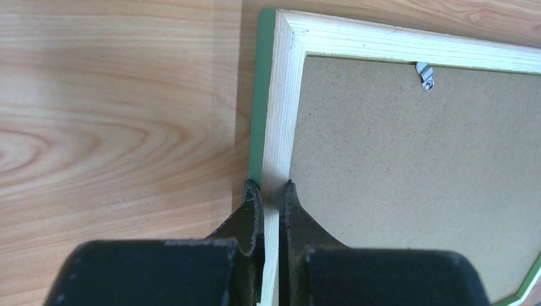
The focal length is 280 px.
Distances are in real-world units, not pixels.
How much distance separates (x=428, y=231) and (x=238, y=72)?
209 mm

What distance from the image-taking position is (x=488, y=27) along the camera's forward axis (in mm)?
180

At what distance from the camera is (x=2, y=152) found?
0.344 feet

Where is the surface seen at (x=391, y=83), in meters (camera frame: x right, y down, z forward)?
(0.068, -0.042, 0.160)

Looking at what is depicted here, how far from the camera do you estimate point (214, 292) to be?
3.0 cm

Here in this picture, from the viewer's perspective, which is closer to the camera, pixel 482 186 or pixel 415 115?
pixel 415 115

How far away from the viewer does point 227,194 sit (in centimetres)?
15.2

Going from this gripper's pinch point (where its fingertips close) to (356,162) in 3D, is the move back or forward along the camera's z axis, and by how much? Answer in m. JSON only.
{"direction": "forward", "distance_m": 0.022}

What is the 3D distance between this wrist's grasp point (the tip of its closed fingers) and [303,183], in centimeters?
2.2

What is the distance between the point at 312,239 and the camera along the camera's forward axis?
77 millimetres

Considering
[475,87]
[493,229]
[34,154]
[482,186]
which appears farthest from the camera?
[493,229]

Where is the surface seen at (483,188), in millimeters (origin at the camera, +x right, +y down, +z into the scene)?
(187, 29, 245)

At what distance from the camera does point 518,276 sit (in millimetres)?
364

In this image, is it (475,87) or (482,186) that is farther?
(482,186)

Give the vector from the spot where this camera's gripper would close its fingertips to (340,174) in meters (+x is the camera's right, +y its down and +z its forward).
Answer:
(0.041, -0.006, 0.021)

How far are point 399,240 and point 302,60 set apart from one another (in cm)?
17.1

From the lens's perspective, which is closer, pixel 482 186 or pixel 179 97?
pixel 179 97

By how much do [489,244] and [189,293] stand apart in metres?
0.363

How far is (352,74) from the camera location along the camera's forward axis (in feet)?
0.483

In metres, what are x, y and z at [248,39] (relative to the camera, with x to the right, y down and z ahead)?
(-0.012, -0.053, 0.124)

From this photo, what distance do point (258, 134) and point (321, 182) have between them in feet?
0.182

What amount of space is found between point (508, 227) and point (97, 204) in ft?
1.236

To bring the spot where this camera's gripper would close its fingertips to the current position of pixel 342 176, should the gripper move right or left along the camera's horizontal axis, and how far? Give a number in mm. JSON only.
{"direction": "right", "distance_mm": 43}

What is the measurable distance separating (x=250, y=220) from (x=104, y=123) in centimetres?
7.6

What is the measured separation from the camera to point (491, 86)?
19.7 centimetres

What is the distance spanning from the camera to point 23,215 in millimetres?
116

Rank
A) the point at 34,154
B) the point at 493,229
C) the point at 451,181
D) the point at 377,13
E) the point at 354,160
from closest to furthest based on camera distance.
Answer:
the point at 34,154
the point at 377,13
the point at 354,160
the point at 451,181
the point at 493,229
